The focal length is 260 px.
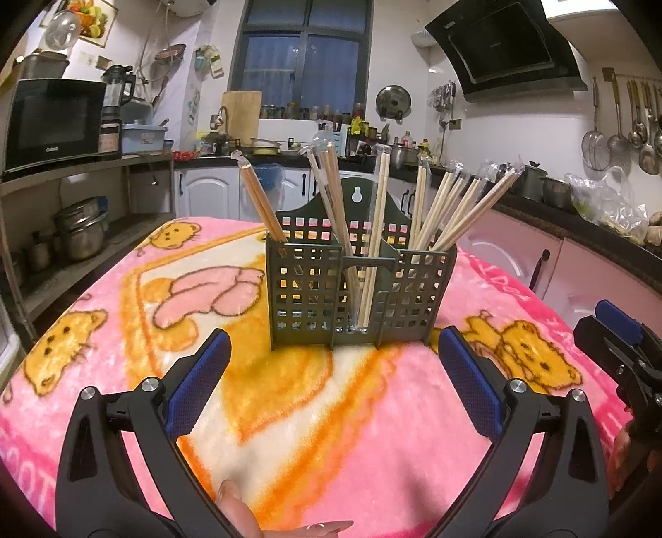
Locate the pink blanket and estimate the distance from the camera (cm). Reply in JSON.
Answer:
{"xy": [372, 414], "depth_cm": 17.6}

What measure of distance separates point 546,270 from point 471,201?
0.382 m

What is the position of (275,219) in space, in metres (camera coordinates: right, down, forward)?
(-0.042, -0.033, 0.190)

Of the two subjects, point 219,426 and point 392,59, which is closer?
point 219,426

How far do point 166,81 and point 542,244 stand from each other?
2182 millimetres

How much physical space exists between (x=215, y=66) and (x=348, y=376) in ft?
7.477

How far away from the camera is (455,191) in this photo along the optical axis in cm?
24.1

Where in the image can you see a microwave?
[54,120]

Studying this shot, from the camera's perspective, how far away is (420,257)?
22.5 centimetres

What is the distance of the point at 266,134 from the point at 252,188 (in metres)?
1.878

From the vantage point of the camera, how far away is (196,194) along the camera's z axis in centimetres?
133.9

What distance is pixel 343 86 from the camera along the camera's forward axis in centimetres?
176.4

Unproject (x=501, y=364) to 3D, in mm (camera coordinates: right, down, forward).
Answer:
(194, 115, 227)

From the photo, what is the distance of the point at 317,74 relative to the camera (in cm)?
170.8

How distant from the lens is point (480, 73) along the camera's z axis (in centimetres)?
94.7

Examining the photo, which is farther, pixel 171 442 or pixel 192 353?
pixel 192 353

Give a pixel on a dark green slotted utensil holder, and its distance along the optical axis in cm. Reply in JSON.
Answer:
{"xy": [360, 286], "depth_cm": 24.4}

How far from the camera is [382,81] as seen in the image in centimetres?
168.1

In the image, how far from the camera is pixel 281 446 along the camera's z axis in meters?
0.143

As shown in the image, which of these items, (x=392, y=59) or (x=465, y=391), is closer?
(x=465, y=391)
